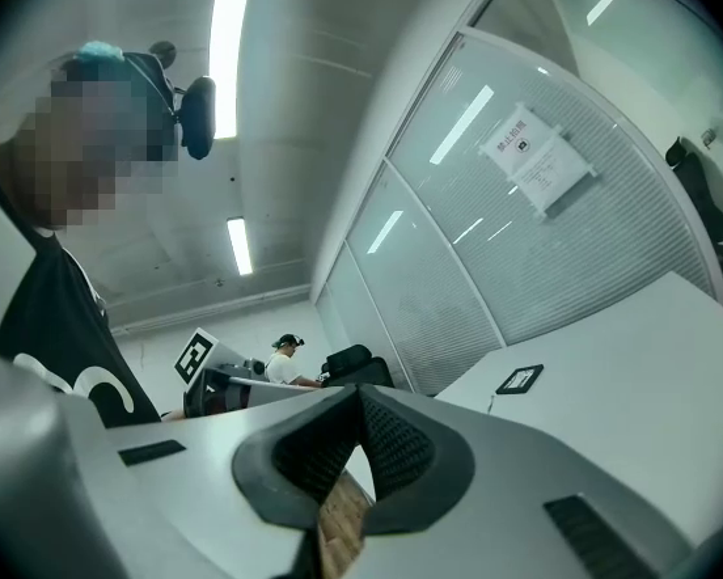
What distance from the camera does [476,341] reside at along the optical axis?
1151 millimetres

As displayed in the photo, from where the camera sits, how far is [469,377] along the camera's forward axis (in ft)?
2.717

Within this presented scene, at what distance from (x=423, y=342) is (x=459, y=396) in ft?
2.949

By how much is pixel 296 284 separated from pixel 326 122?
3224 mm

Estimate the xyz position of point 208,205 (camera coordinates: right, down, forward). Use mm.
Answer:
(-2229, -1236, 2340)

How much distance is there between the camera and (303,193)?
2839 millimetres

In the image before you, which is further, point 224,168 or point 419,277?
point 224,168

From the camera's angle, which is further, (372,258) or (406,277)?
(372,258)

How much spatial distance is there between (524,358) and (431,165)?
1.220 metres

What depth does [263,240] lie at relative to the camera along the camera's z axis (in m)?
3.345

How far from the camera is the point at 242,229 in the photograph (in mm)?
2151

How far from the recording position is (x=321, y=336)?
399.4 cm

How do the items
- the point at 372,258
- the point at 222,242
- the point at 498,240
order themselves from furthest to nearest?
the point at 222,242
the point at 372,258
the point at 498,240

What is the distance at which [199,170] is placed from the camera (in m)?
1.874

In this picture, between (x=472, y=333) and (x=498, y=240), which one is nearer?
(x=498, y=240)

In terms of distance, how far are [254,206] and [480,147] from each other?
9.796 feet

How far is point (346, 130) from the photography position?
1.818 meters

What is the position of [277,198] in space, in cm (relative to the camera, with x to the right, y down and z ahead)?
(-129.4, -139.8, 274.3)

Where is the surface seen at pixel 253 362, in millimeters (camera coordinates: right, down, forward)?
(-131, 89, 216)

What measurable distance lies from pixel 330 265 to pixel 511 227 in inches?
94.24

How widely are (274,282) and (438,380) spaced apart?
3.648 m

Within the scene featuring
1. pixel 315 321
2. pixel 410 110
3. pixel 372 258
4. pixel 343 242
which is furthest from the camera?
pixel 315 321

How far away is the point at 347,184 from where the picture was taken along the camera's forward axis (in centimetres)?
203.6
